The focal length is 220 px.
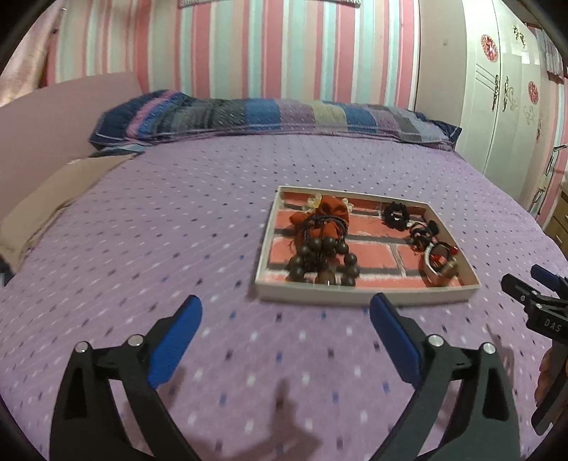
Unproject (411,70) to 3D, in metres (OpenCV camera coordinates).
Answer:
(1.040, -1.322, 1.184)

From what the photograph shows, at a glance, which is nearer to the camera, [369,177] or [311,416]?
[311,416]

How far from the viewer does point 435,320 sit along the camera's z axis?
0.22 meters

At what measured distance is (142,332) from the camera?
19.9 cm

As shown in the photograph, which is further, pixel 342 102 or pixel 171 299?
pixel 342 102

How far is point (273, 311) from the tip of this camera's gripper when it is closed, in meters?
0.13

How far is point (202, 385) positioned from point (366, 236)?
326mm

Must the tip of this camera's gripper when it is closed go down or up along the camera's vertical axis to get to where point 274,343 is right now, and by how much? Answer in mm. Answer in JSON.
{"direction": "down", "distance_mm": 82}

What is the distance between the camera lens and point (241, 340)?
0.21 metres

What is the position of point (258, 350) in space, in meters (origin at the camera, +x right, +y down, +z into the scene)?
(-0.026, 0.123, 0.202)

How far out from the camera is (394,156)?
0.78 metres

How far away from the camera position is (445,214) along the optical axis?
43.4 cm

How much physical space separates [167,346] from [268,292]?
180 millimetres

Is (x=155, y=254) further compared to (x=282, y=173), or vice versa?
(x=282, y=173)

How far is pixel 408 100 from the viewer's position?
4.446 feet

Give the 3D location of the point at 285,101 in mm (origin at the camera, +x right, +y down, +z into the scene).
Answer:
(10, -749, 1088)

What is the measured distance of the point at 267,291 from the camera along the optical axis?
0.806 ft

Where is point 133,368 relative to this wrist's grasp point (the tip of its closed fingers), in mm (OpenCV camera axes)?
(-50, 10, -82)

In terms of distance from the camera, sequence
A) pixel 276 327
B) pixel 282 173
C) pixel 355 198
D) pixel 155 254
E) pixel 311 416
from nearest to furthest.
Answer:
pixel 311 416 < pixel 276 327 < pixel 155 254 < pixel 355 198 < pixel 282 173

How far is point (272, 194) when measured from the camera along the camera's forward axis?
1.531 feet

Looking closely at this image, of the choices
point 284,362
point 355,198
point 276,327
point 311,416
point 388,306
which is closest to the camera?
point 388,306

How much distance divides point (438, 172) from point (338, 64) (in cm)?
115.6

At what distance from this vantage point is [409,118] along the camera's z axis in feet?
3.56

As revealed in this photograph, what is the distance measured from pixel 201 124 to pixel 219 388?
105.5 centimetres

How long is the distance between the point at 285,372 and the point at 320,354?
4.1 centimetres

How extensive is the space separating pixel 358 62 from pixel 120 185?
1.69 metres

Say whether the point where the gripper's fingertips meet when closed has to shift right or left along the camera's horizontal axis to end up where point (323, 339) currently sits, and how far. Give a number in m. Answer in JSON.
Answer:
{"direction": "right", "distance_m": 0.042}
